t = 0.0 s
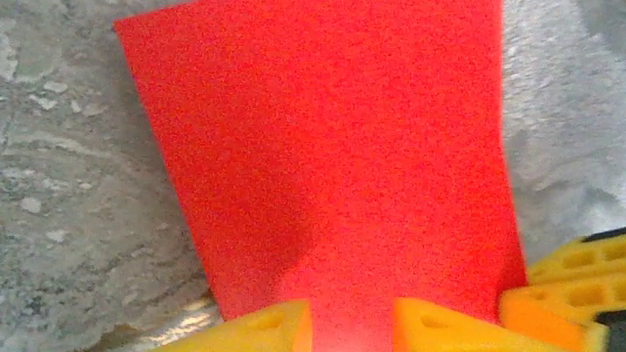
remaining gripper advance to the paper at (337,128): 2.6 cm
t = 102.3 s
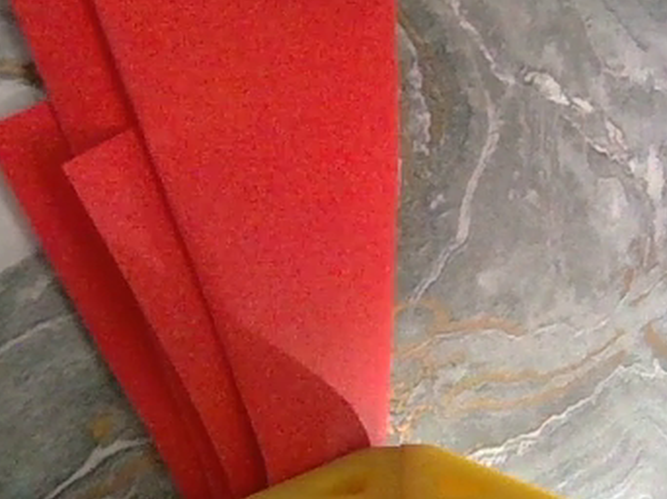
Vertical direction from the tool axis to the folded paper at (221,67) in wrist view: up
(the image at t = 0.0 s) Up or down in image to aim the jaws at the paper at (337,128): up
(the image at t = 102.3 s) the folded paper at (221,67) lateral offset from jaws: 1.7 cm left
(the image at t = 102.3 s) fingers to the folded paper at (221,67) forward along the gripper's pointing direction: 0.5 cm
